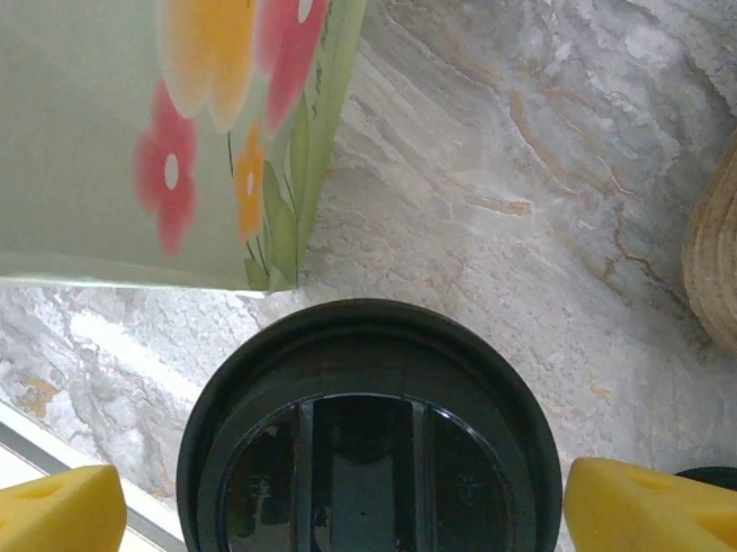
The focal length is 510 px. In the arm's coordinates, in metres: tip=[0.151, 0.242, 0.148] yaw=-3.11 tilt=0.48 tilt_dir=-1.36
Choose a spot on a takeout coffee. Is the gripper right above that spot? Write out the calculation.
Takeout coffee: pixel (368, 457)
Where the gripper would land: (349, 469)
Error right in the picture ≈ 0.004 m
Error up in the picture ≈ 0.003 m
Picture right, in the arm's axes = (cos(yaw), sin(yaw)) = (cos(-3.11), sin(-3.11)) = (-1.000, -0.032)
Picture up, in the arm's axes = (-sin(yaw), cos(yaw)) = (0.032, -1.000)
Move = error right × picture right + error up × picture up = 0.004 × (-1.000, -0.032) + 0.003 × (0.032, -1.000) = (-0.004, -0.003) m
Target = tip + move = (0.151, 0.242) + (-0.004, -0.003) = (0.147, 0.239) m
Distance to move = √((-0.004)² + (-0.003)²) = 0.005 m
Lined up (within 0.02 m)? 0.005 < 0.02, so yes
